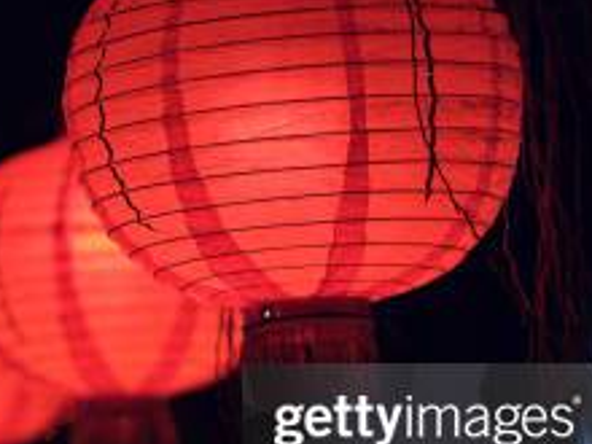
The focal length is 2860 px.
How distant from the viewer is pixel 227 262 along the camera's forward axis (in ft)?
10.5

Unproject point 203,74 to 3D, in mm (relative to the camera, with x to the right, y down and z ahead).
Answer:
(-100, -159, 3089)

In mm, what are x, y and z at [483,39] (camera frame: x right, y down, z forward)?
(203, -199, 3138)

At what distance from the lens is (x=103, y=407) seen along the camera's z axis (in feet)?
14.0

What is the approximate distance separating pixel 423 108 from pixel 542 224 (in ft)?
0.95

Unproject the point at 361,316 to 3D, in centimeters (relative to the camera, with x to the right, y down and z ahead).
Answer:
(8, 11, 332)

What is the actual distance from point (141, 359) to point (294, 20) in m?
1.20

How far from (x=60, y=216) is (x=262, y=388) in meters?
0.68

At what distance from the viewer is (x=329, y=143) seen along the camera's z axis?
3084mm

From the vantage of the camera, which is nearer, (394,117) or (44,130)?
(394,117)

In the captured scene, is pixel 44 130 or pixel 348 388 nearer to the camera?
pixel 348 388

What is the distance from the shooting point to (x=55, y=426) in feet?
17.7

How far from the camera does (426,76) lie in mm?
3116

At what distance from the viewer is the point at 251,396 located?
11.6ft

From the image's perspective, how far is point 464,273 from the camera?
208 inches

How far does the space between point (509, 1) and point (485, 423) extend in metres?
2.00

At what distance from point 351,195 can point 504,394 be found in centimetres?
160

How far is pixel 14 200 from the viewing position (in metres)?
4.11

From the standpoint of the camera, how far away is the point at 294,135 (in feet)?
10.1

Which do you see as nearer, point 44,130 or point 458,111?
point 458,111

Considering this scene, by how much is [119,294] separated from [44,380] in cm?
23
